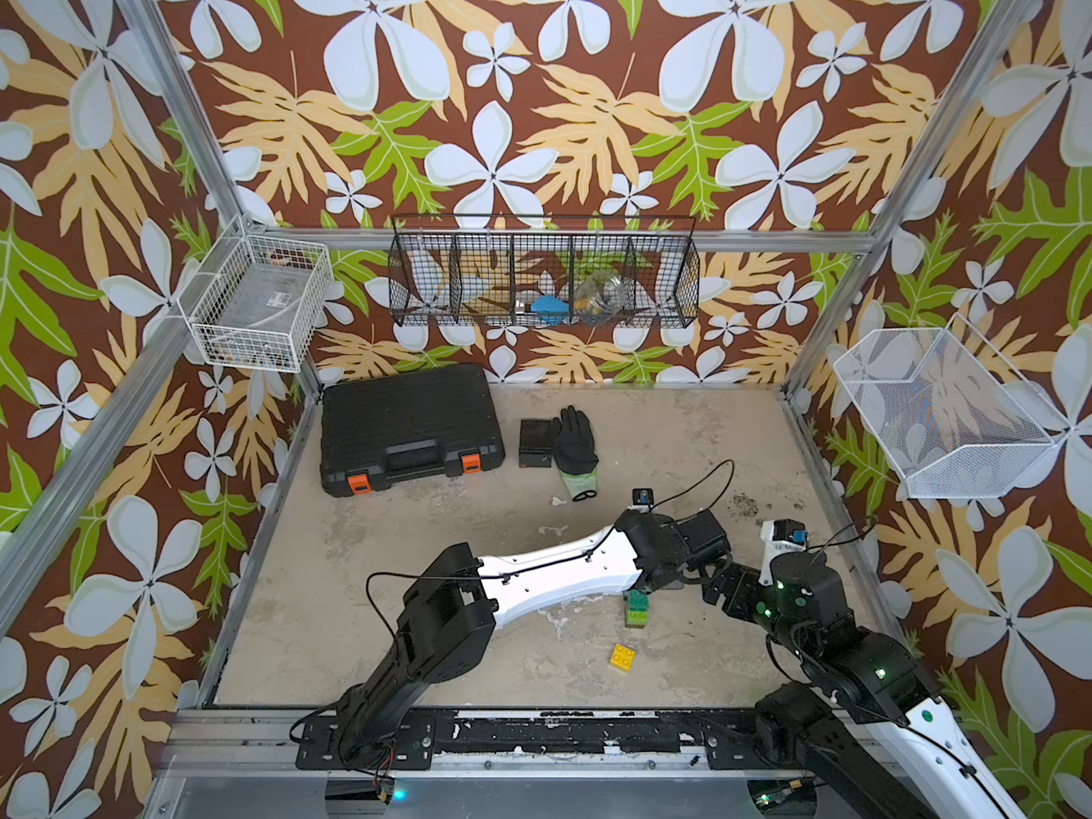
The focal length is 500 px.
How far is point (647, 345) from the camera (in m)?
1.174
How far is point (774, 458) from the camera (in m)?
1.100
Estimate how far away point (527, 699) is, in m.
0.801
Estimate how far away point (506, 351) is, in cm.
119.0
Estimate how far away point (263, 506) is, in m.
1.051
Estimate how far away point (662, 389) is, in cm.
124.3
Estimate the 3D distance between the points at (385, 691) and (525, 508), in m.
0.499
